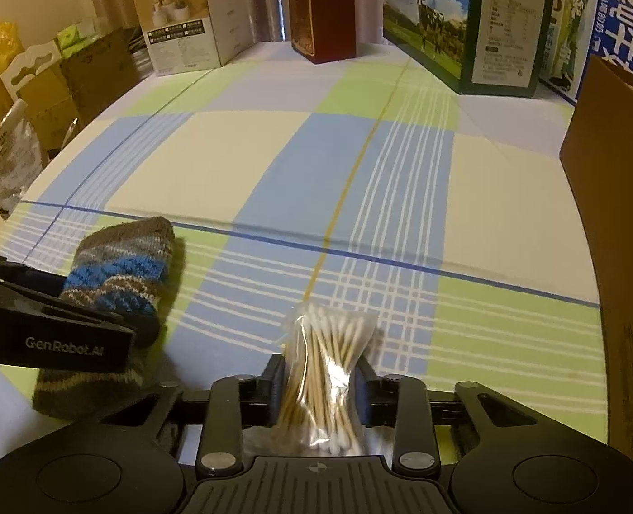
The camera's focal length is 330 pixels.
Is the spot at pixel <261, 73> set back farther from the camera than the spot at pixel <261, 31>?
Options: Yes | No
No

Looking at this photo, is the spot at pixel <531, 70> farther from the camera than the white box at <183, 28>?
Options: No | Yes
No

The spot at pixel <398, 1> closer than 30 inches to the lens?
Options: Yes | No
Yes

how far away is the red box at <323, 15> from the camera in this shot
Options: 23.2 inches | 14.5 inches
14.5 inches

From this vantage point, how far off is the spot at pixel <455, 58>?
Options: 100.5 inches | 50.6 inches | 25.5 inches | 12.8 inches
12.8 inches

